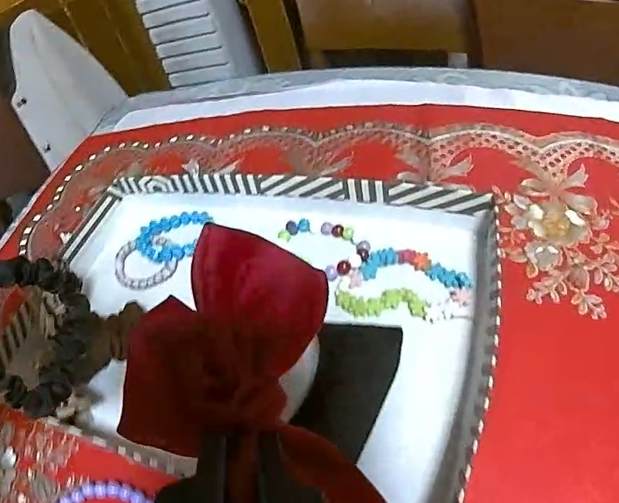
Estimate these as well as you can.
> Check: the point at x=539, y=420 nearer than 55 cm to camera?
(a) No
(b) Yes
b
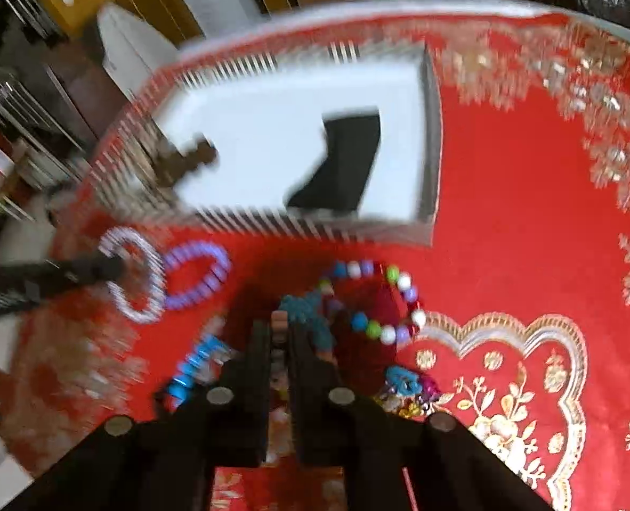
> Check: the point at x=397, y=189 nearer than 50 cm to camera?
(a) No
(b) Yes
b
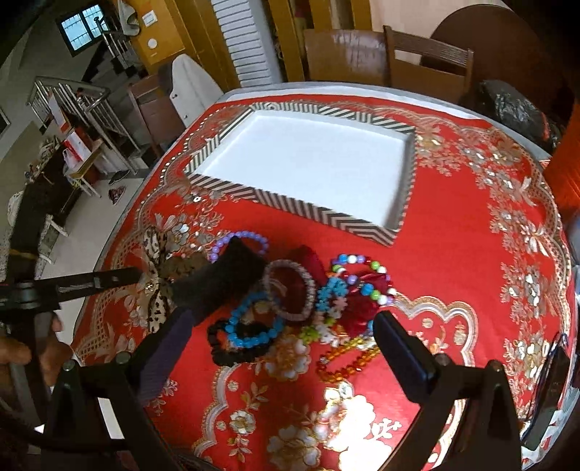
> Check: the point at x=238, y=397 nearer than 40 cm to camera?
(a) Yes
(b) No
a
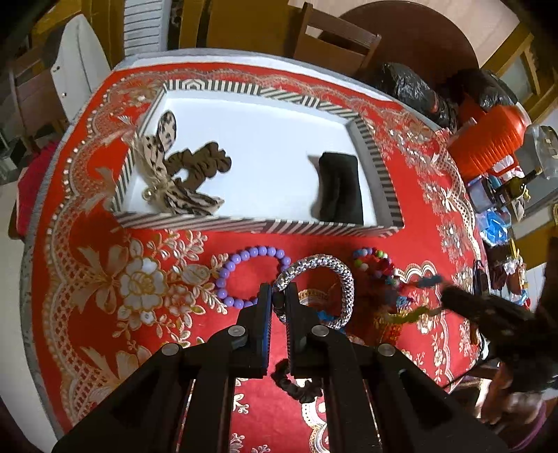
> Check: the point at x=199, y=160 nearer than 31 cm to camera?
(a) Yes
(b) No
a
